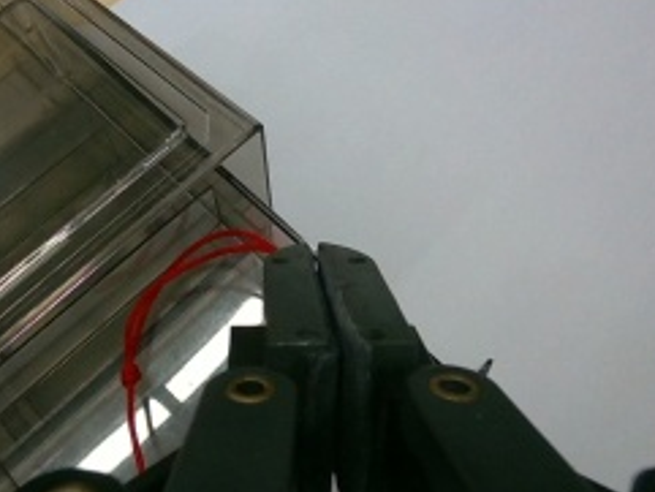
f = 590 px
Quick one: depth of the point at (542, 226)?
Approximately 23.8cm.
How far do you reckon the point at (490, 354) is from the point at (457, 422)?
roughly 15.5cm
From where the camera stands, is the point at (457, 422) or the point at (607, 1) closer?
The closer one is the point at (457, 422).
Give the depth of the point at (490, 354) relative to the camera.
About 21.4cm.
